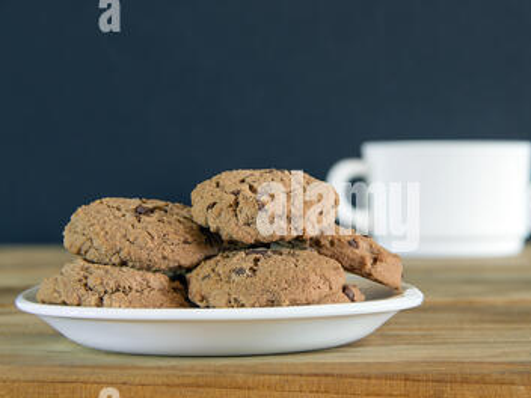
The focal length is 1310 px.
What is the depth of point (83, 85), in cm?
99.1
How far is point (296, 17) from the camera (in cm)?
98.4
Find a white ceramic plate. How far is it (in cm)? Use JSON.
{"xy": [224, 324], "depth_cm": 42.6}
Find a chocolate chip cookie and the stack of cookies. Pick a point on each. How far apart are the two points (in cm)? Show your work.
Chocolate chip cookie: pixel (269, 279), depth ≈ 43.8 cm
Stack of cookies: pixel (217, 247), depth ≈ 47.3 cm
Offset in the image plane ≈ 2.3 cm
Depth offset = 47.3 - 43.8 = 3.5 cm
Straight-line distance = sqrt(offset in the image plane^2 + depth offset^2) = sqrt(2.3^2 + 3.5^2) = 4.2 cm
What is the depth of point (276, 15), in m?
0.98
